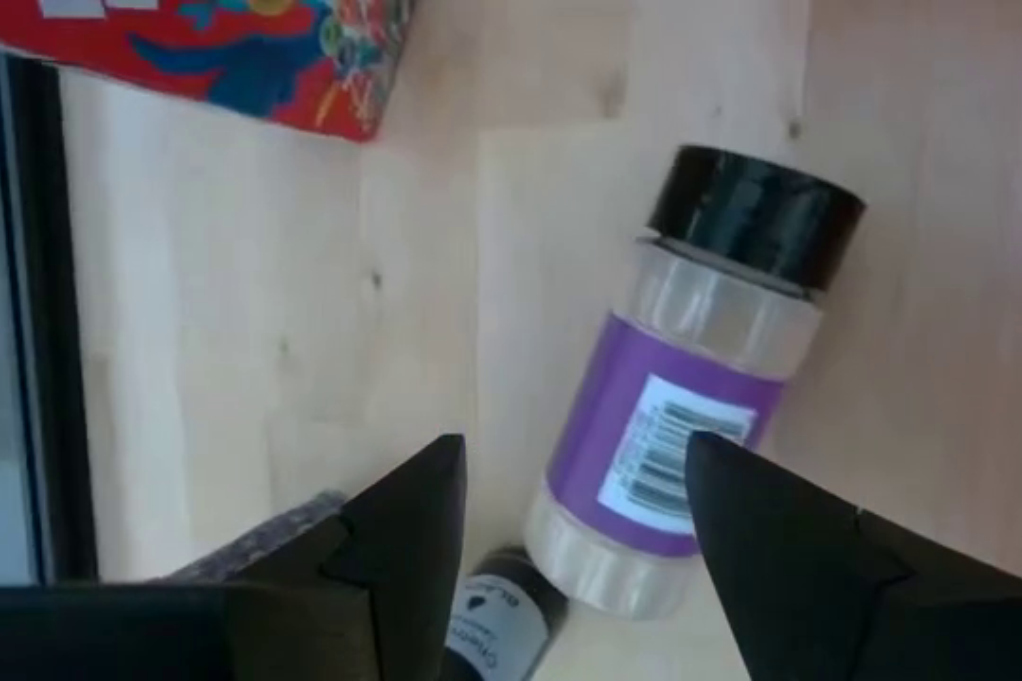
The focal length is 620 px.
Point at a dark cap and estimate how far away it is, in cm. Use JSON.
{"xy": [765, 216], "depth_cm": 12.2}
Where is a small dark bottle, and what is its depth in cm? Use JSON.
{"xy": [508, 606], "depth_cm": 17.2}
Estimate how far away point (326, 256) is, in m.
0.22
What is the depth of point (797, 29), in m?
0.16
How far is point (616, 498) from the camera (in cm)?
13.4
